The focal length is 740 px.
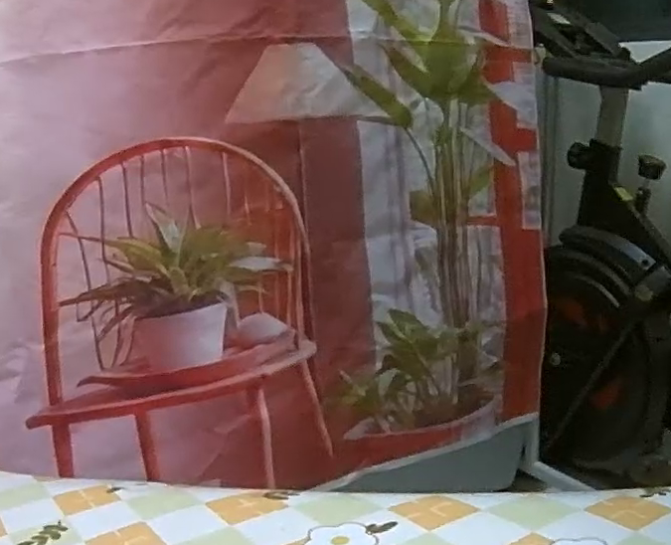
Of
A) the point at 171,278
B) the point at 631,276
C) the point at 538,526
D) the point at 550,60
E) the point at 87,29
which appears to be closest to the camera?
the point at 538,526

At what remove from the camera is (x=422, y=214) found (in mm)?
1259

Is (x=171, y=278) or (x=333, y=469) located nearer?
(x=171, y=278)

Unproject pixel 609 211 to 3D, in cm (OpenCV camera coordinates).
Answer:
(52.1, -13.6, 136.3)

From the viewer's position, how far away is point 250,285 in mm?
1110

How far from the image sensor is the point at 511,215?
1.352 meters

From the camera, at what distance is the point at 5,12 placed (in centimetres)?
88.0

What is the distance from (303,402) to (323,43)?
1.880 ft

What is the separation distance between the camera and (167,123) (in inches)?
39.96

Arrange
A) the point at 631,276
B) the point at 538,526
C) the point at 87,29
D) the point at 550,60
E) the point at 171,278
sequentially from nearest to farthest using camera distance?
the point at 538,526 < the point at 87,29 < the point at 171,278 < the point at 550,60 < the point at 631,276

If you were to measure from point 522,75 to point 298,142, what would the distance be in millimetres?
483

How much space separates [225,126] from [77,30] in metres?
0.257

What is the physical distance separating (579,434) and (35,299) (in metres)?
1.099

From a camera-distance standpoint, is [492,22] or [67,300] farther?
[492,22]

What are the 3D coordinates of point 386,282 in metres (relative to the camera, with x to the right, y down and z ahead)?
(0.083, 0.017, 1.237)

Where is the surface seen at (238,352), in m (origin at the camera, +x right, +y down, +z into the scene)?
(-0.147, 0.119, 1.111)

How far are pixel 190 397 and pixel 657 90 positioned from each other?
1.200 metres

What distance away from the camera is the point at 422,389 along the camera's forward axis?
4.264 feet

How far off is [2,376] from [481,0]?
1.001 meters

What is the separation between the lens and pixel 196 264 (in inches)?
41.75

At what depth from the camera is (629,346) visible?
134.6 centimetres

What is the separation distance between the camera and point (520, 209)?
135.9 cm
